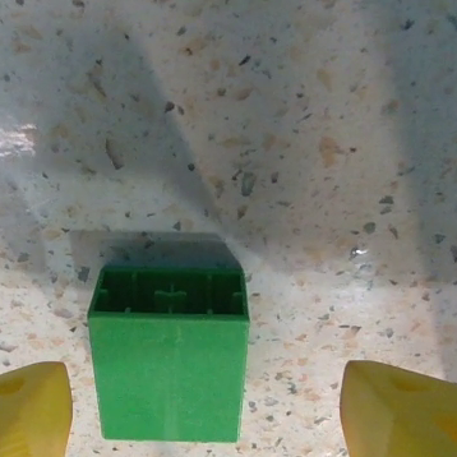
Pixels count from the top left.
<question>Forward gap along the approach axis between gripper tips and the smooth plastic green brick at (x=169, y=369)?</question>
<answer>0.8 centimetres</answer>
